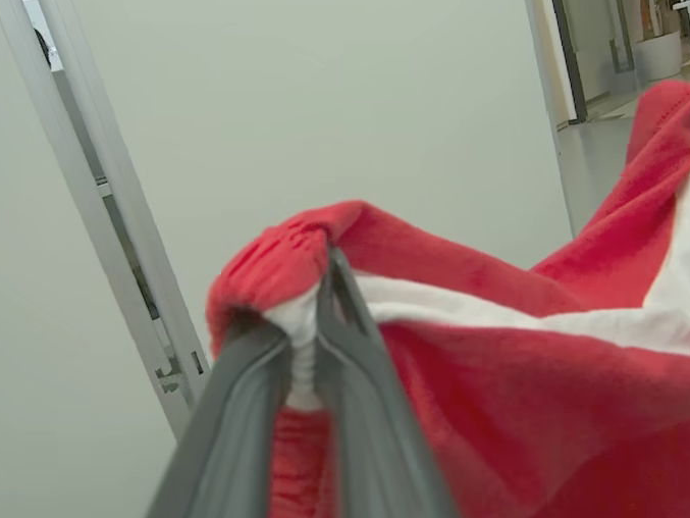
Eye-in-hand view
What's nearer the camera in this picture, the surface at (206, 32) or the surface at (54, 328)?
=> the surface at (54, 328)
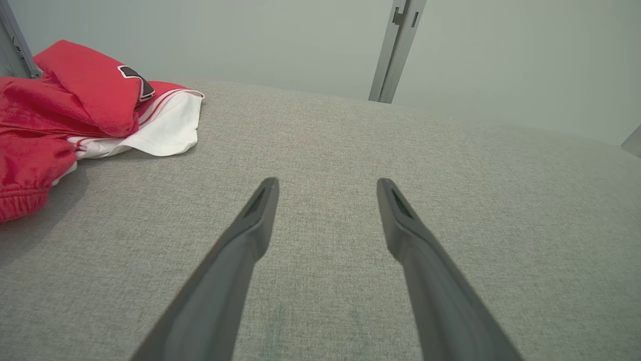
What's nearer the camera in this picture, the surface at (502, 225) or the surface at (400, 290)?
=> the surface at (400, 290)
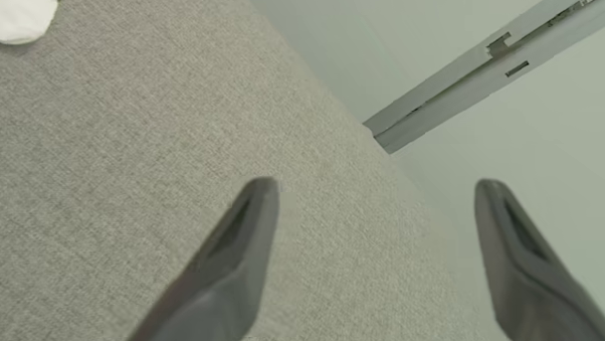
What's nearer the camera in this picture, the surface at (133, 176) or the surface at (437, 53)?
=> the surface at (133, 176)
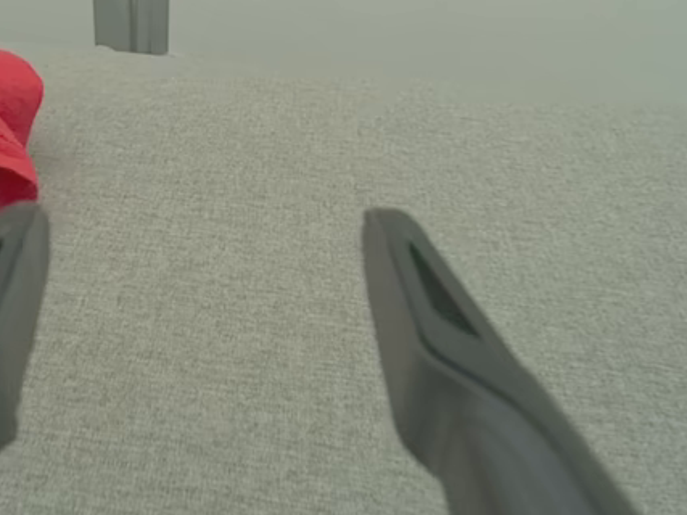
What's nearer the camera in this picture, the surface at (246, 12) or the surface at (266, 119)?
=> the surface at (266, 119)
